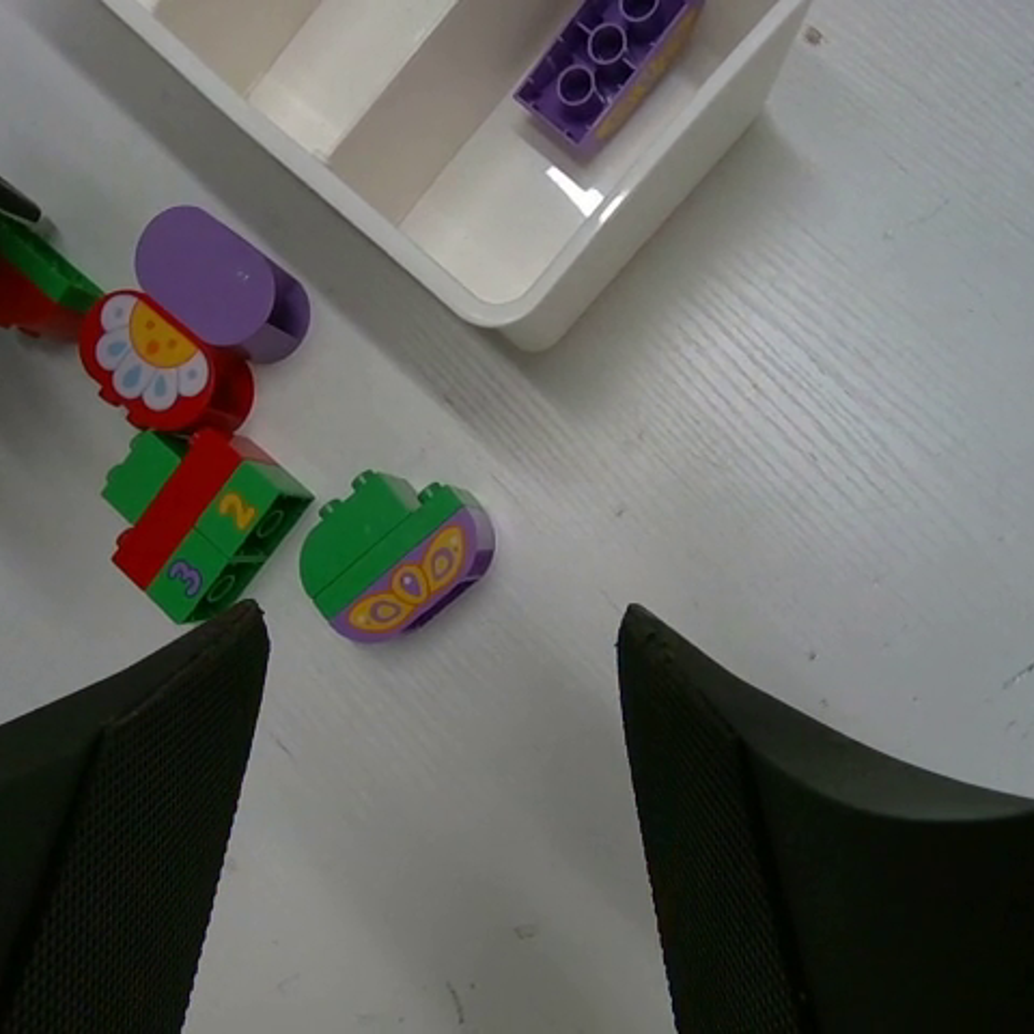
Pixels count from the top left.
To grasp the rounded purple brick at 231,296, what opening width is needed, in centimetres? Answer in a sentence.
I'd say 3.8cm.
Check the length of the rounded purple brick at 231,296. (in centimetres) Tell me briefly.
Maybe 7.0cm.
Give me the depth of the rounded purple brick at 231,296. (in centimetres) Answer in a sentence.
The depth is 30.7cm.
Along the viewing direction, how far away is the purple lego at 619,44, in centimetres? Tell me briefly.
Around 28.9cm.
